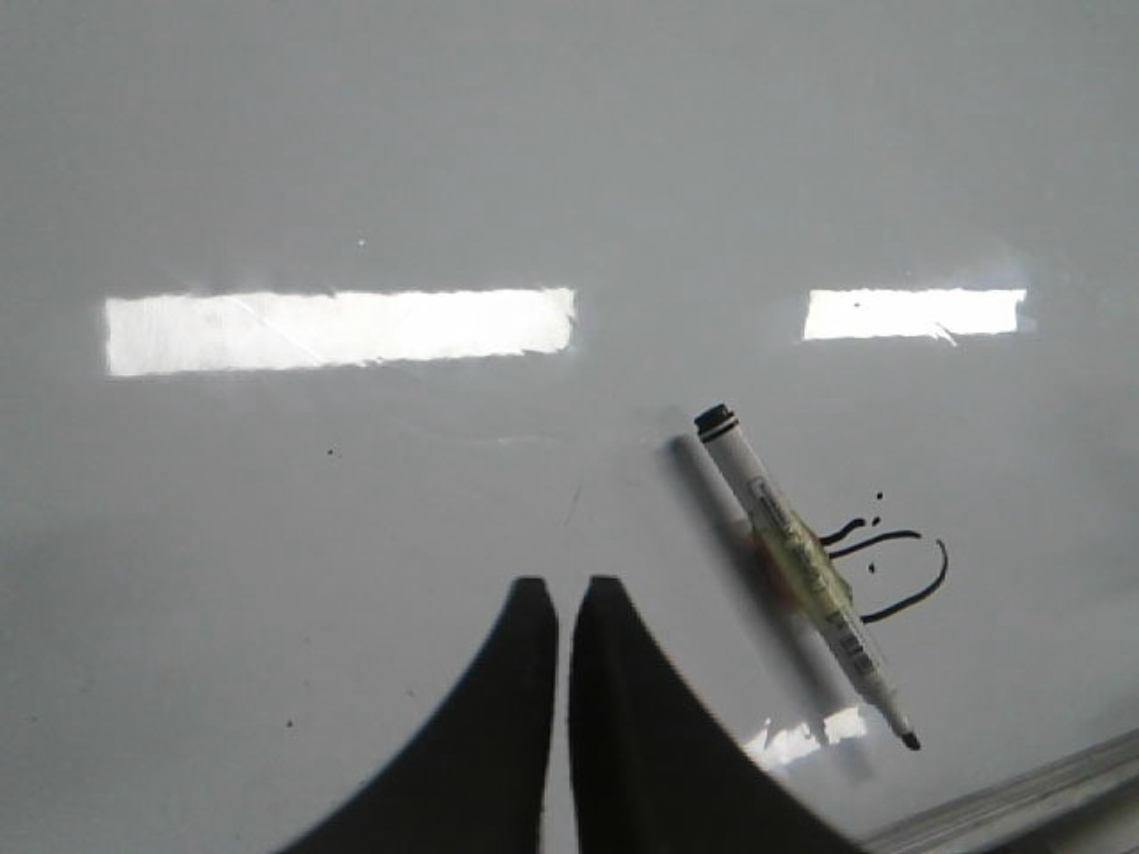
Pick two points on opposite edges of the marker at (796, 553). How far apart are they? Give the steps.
Physical span ≈ 14.5 cm
Opposite edges: (706, 411), (919, 748)
Span in the image = √((919 − 706)² + (748 − 411)²) = 399 px
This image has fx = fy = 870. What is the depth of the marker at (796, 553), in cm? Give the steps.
Distance = focal length × physical span ÷ span in the image = 870 × 14.5 ÷ 399 = 31.6 cm
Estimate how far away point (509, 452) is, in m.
0.283
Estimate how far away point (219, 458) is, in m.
0.239
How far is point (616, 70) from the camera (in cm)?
36.3
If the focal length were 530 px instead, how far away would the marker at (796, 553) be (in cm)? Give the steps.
Distance = focal length × physical span ÷ span in the image = 530 × 14.5 ÷ 399 = 19.3 cm
